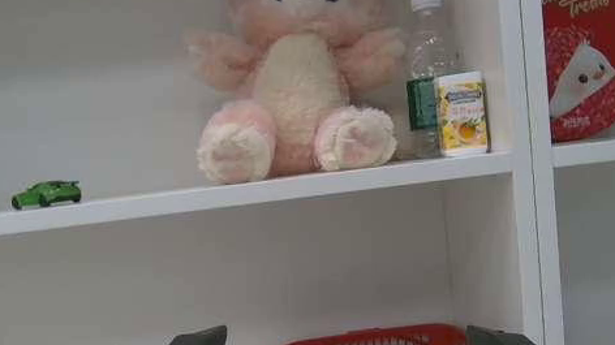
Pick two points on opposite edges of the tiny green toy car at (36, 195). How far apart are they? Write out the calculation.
Physical size ≈ 7.4 cm
Edges: (11, 199), (80, 189)
Size in pixels = √((80 - 11)² + (199 - 189)²) = 70 px
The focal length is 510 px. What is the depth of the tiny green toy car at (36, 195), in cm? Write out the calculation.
Distance = focal length × physical size / size in pixels = 510 × 7.4 / 70 = 53.9 cm
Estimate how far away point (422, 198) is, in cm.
70.2
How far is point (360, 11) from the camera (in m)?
0.59
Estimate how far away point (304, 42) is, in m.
0.56
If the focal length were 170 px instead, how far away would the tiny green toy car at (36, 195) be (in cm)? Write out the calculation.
Distance = focal length × physical size / size in pixels = 170 × 7.4 / 70 = 18.0 cm
